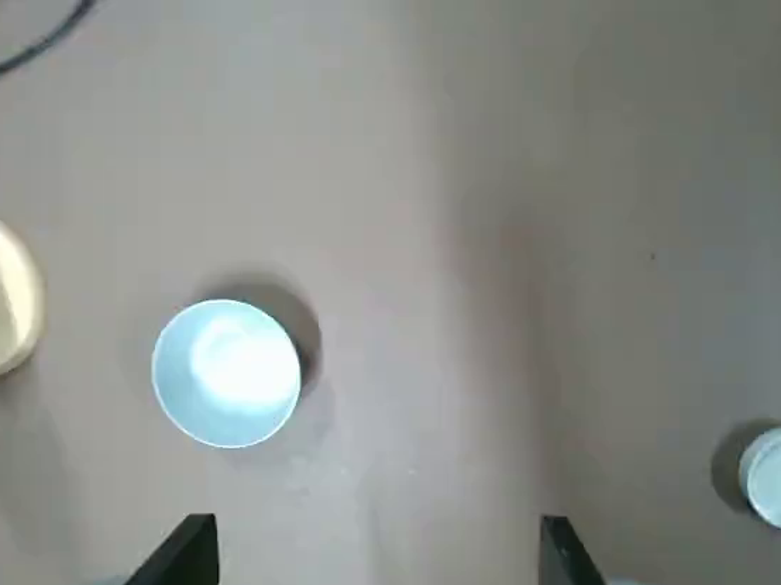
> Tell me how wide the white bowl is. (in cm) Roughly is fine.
12 centimetres
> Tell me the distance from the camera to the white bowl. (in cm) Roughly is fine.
47 centimetres
